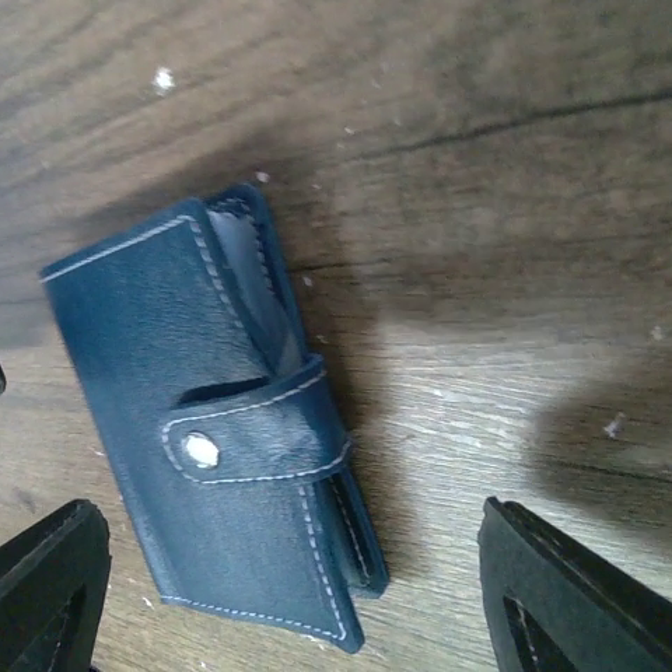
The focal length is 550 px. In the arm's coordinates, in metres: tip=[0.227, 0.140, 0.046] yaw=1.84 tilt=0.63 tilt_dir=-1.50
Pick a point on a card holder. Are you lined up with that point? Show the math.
Card holder: at (227, 441)
Where the gripper would land if lowered straight down: (385, 450)
Error right in the picture ≈ -0.026 m
Error up in the picture ≈ 0.004 m
Picture right, in the arm's axes = (cos(yaw), sin(yaw)) = (cos(1.84), sin(1.84)) = (-0.266, 0.964)
Picture up, in the arm's axes = (-sin(yaw), cos(yaw)) = (-0.964, -0.266)
Move = error right × picture right + error up × picture up = -0.026 × (-0.266, 0.964) + 0.004 × (-0.964, -0.266) = (0.003, -0.026) m
New position = tip + move = (0.227, 0.140) + (0.003, -0.026) = (0.230, 0.114) m
Distance to move = √(0.003² + (-0.026)²) = 0.026 m
Lined up (within 0.02 m)? 0.026 ≥ 0.02, so no
